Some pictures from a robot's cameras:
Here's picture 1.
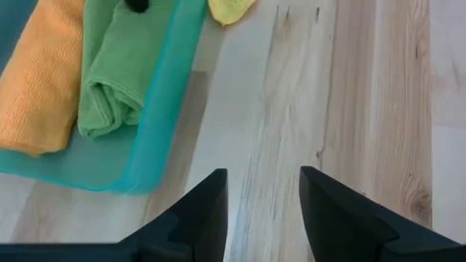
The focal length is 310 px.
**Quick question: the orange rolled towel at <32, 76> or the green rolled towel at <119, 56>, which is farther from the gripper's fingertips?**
The orange rolled towel.

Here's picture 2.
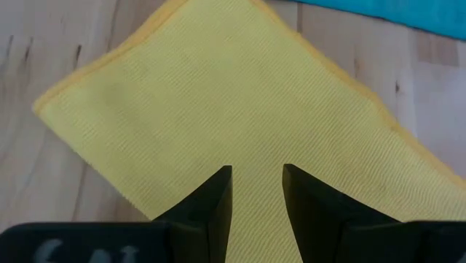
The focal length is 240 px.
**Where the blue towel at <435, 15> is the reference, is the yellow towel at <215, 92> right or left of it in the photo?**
Left.

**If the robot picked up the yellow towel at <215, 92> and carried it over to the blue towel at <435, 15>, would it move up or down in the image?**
Up.

